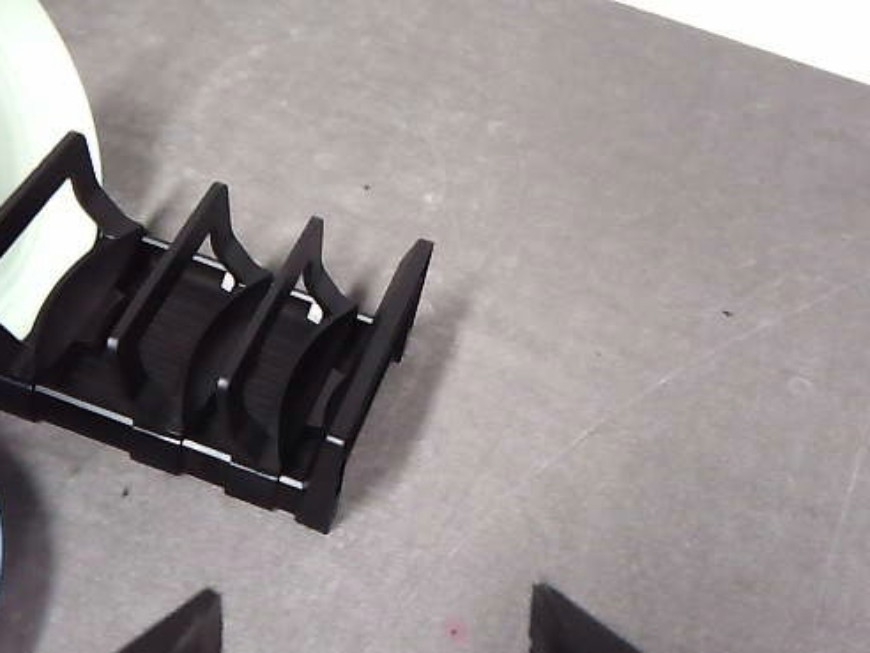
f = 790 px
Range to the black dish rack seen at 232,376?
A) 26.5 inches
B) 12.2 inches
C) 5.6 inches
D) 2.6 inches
B

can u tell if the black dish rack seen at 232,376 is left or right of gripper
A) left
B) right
A

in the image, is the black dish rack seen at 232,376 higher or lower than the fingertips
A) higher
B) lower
A

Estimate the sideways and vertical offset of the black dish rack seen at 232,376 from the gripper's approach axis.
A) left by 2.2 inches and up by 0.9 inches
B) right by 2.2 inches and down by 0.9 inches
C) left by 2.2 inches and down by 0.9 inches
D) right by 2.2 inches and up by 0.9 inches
C

